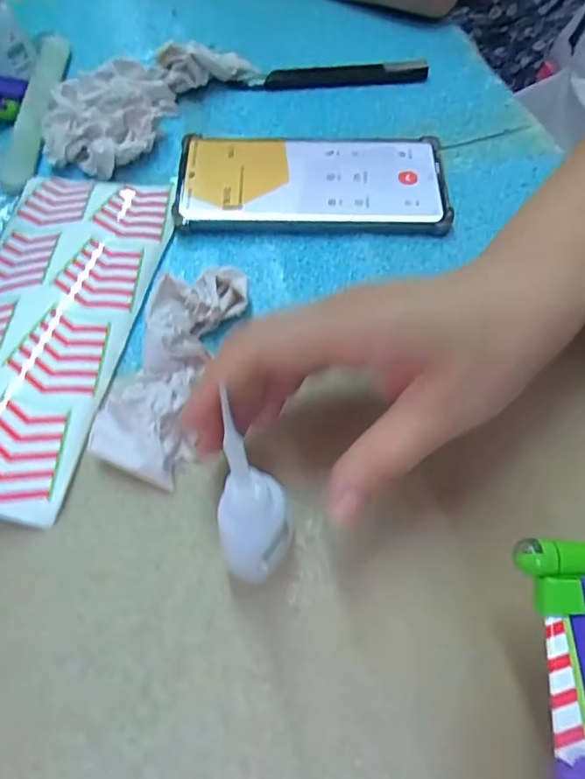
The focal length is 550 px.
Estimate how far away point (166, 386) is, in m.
0.26
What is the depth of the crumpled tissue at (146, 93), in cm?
38.5
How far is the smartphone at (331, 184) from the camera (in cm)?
34.3
